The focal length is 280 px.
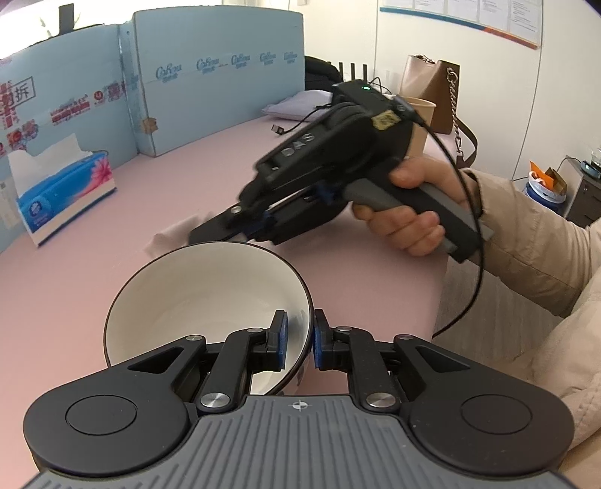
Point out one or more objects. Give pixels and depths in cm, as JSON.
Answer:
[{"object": "blue tissue box", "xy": [64, 188], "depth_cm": 26.7}]

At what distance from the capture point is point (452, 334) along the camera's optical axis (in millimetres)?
950

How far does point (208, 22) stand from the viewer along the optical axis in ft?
1.235

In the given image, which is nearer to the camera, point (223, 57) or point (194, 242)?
point (194, 242)

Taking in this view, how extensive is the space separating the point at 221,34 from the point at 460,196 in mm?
523

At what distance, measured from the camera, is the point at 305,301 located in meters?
0.136

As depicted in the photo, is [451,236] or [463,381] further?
[451,236]

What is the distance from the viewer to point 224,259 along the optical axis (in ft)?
0.545

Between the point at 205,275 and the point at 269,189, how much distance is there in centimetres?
6.6

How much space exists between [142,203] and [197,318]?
0.751ft

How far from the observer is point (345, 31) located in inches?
62.79

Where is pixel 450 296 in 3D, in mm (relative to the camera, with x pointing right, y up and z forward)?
(645, -188, 1074)

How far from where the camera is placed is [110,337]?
4.88 inches

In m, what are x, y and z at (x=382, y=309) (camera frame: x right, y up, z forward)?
(0.061, -0.041, 0.196)

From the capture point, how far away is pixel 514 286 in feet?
0.732

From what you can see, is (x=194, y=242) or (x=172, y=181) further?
(x=172, y=181)

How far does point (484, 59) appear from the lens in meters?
1.267

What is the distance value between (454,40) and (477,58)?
20.1 centimetres
